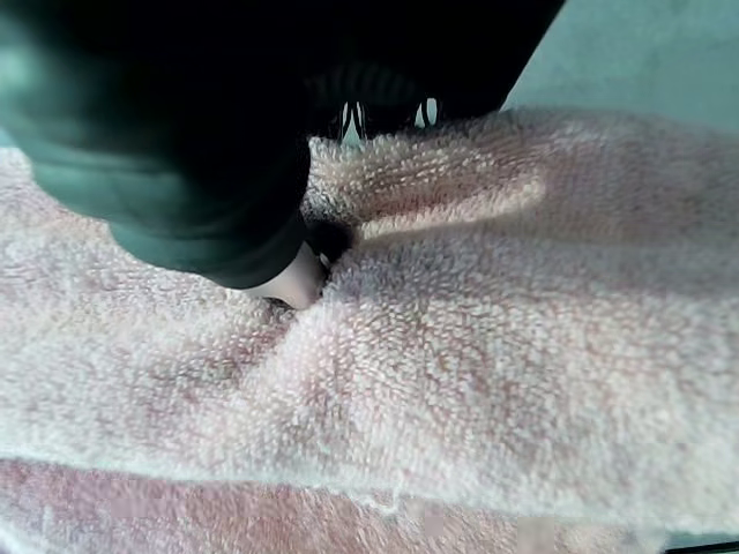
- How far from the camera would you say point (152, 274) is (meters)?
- ~0.095 meters
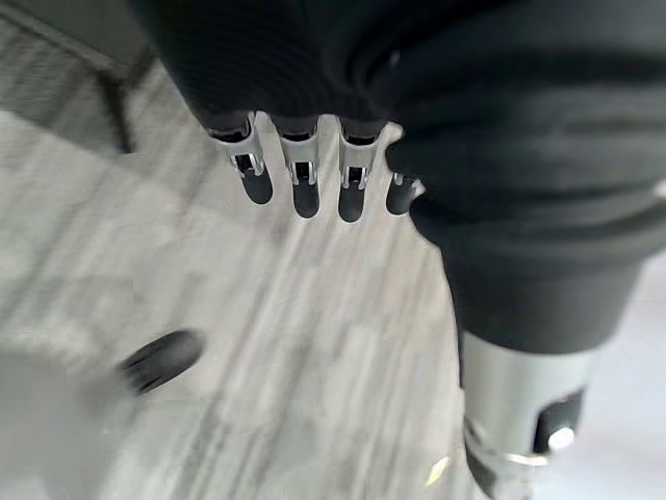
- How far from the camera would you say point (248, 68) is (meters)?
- ~0.071 meters
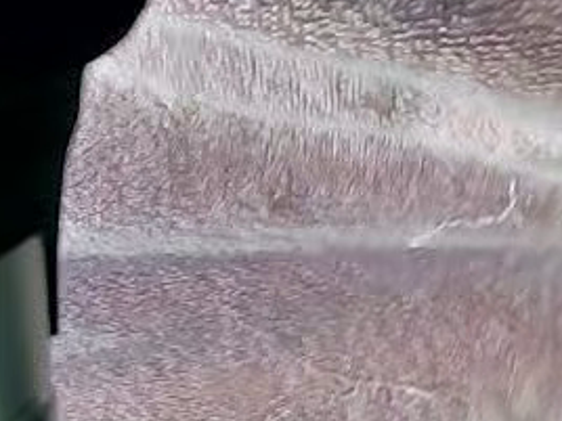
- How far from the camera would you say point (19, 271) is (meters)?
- ~0.073 meters
